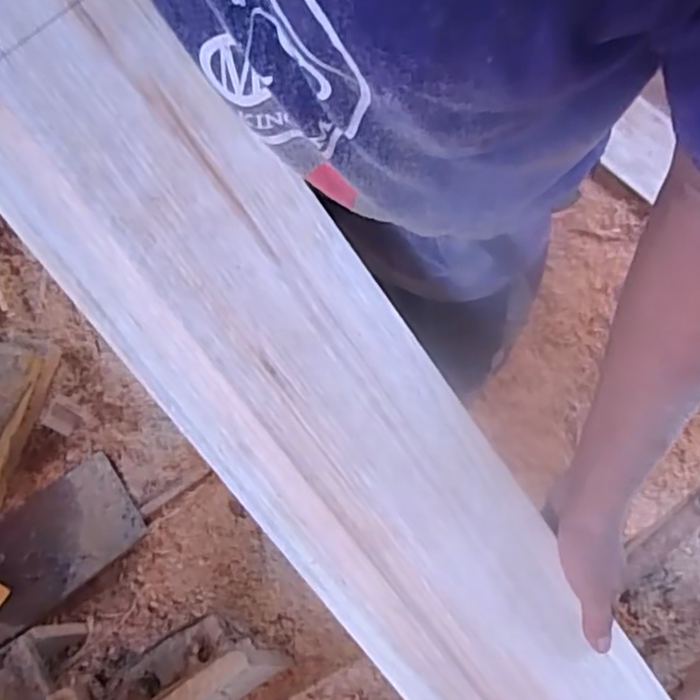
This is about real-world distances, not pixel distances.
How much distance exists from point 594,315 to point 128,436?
0.979 meters

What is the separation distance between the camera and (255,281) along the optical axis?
43.6 cm

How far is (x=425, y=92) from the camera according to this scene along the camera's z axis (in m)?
0.263

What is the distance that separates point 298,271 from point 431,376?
0.121 metres

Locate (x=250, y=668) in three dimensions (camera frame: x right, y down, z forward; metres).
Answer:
(-0.126, 0.403, 0.739)

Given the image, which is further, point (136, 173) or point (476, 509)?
point (476, 509)

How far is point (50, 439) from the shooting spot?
4.170ft

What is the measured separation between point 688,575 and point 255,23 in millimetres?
735

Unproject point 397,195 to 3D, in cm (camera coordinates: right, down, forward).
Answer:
(3.0, -9.6, 42.2)

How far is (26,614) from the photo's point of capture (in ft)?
3.507

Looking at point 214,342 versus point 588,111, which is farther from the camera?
point 214,342

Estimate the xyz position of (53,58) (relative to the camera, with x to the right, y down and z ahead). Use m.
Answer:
(-0.187, -0.178, 0.411)

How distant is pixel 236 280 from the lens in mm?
432

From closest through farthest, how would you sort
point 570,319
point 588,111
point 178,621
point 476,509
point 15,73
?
point 588,111 → point 15,73 → point 476,509 → point 178,621 → point 570,319

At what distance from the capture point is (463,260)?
0.545 m

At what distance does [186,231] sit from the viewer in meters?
0.425

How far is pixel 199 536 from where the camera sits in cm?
117.9

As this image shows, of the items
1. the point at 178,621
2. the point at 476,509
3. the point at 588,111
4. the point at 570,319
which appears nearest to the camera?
the point at 588,111

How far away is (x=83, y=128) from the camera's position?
415 mm

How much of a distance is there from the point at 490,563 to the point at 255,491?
0.613 feet

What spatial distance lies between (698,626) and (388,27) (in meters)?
0.755

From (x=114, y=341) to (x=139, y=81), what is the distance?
16.8cm
